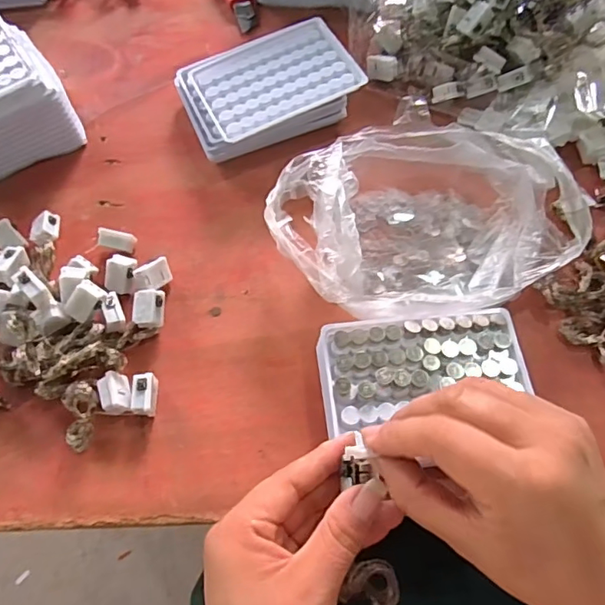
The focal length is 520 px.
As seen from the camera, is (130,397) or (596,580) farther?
(130,397)

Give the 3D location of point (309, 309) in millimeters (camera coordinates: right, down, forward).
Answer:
(5, 5, 394)

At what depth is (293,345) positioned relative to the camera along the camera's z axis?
0.382 m

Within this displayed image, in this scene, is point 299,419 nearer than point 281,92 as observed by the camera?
Yes

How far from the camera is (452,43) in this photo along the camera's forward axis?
17.59 inches

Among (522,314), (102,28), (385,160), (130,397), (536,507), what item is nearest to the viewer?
(536,507)

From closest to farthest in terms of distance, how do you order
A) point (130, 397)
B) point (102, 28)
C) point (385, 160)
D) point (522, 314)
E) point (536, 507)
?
point (536, 507)
point (130, 397)
point (522, 314)
point (385, 160)
point (102, 28)

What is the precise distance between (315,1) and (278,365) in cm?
37.9

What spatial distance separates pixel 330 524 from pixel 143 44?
0.490 meters

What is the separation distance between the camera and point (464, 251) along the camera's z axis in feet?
1.348

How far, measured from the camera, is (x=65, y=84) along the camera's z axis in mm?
502

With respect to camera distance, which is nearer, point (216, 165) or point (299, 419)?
point (299, 419)

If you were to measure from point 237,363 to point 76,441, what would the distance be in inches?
4.72

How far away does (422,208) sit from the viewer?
0.431 metres

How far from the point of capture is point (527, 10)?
0.431 m

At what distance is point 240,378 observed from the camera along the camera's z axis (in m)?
0.372

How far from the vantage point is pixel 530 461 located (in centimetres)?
20.6

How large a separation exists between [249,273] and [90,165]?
0.183 meters

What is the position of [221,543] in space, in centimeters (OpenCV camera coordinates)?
(-3.9, 11.5, 24.7)

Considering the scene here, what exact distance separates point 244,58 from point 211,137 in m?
0.086

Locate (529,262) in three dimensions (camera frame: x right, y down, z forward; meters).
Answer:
(0.159, -0.028, 0.368)

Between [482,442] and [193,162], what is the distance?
0.348 meters

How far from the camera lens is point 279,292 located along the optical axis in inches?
15.80
